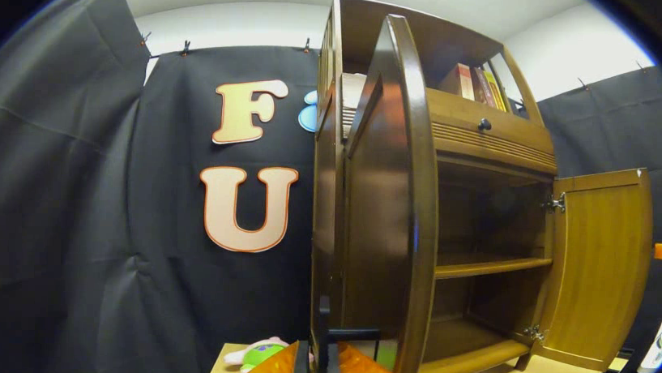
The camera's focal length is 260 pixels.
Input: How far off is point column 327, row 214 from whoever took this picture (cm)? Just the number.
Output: 43.7
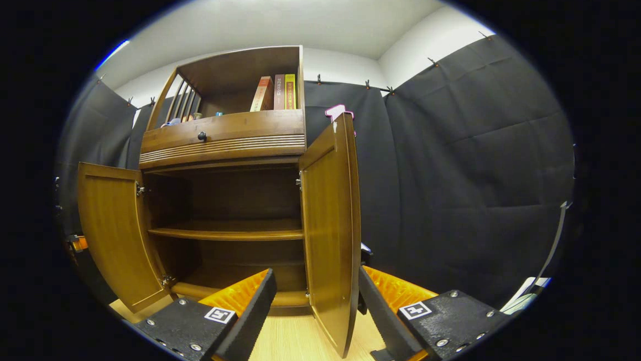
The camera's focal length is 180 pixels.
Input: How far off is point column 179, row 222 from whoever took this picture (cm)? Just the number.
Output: 53.7
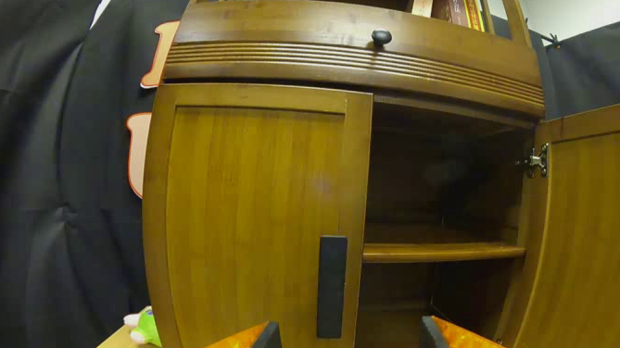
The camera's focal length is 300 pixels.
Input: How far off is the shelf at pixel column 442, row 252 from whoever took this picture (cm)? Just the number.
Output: 35.9
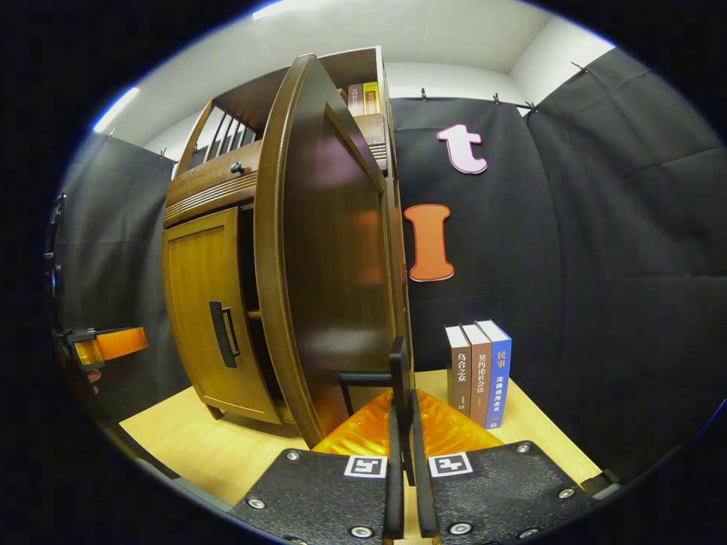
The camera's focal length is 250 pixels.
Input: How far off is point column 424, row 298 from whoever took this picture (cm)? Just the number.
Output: 86.3
